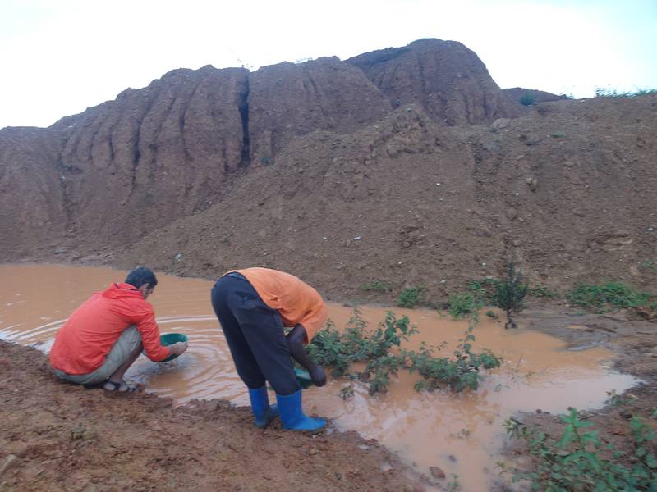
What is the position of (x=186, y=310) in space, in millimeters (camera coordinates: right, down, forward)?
(-2118, 958, 6922)

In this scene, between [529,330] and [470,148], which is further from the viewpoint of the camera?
[470,148]

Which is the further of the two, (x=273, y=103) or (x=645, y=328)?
(x=273, y=103)

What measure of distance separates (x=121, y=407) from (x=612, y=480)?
128 inches

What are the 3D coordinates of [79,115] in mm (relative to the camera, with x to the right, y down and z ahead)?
(-10414, -5473, 19453)

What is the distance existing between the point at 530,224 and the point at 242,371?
6.78 m

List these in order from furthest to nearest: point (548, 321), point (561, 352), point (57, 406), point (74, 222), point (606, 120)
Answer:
1. point (74, 222)
2. point (606, 120)
3. point (548, 321)
4. point (561, 352)
5. point (57, 406)

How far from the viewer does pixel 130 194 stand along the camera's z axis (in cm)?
1546

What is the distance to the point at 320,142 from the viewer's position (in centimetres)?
1217

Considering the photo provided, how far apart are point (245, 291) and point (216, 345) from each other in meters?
2.58

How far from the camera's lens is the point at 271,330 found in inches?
118

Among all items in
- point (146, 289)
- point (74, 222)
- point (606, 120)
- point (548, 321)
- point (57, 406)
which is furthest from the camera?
point (74, 222)

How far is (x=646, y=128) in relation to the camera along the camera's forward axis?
980cm

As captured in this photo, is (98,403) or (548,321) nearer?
(98,403)

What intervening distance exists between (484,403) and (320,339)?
1625 millimetres

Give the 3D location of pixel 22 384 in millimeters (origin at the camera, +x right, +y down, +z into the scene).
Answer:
(-2406, 1088, 3662)

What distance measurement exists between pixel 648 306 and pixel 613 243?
183 centimetres

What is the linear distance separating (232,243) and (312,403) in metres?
6.70

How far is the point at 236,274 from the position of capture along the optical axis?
3.10 meters

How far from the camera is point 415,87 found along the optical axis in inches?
664

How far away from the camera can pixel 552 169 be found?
31.0 feet

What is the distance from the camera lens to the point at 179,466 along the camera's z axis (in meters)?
2.61

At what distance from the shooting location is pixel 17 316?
6957 mm
